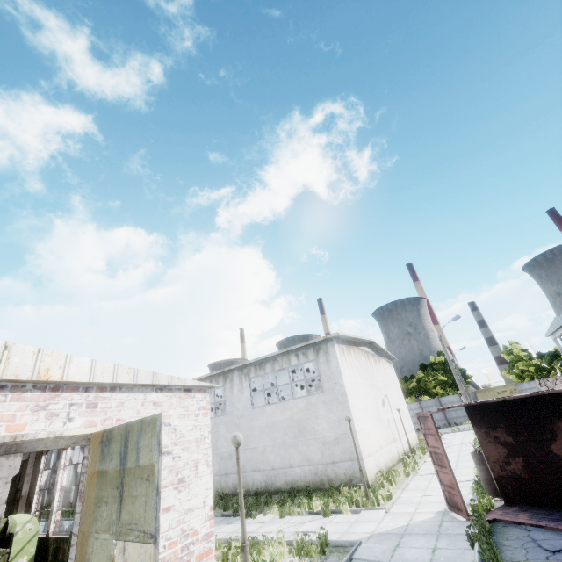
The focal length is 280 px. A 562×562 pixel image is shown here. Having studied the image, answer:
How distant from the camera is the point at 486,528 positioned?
757 cm

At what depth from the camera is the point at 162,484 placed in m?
7.11

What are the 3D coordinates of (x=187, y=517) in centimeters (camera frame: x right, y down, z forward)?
(-243, 616, 731)

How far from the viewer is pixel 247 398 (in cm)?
2000

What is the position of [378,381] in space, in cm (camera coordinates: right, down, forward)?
(797, 826, 2308)

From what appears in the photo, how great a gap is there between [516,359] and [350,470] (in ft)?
174

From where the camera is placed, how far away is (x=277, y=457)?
17422mm

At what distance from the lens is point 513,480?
898cm

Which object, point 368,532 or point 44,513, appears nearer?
point 368,532

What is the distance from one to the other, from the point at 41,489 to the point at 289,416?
12.5m

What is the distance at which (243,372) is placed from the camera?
2088 centimetres

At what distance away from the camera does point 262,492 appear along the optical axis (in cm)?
1728

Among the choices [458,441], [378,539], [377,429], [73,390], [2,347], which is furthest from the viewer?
[458,441]

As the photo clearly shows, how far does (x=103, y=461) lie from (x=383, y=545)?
7.89 meters

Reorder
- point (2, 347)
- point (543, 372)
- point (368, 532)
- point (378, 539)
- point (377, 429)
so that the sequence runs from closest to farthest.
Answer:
point (2, 347)
point (378, 539)
point (368, 532)
point (377, 429)
point (543, 372)

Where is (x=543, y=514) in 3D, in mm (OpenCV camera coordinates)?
(7379, 6563, 7910)

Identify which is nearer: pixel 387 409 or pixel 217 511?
pixel 217 511

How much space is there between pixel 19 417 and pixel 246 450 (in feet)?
53.1

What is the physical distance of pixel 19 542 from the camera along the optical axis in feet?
34.2

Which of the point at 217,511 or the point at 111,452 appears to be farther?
the point at 217,511

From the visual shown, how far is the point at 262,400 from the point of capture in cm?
3762

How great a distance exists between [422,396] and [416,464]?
34.4 meters

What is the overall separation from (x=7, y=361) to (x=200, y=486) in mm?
5806
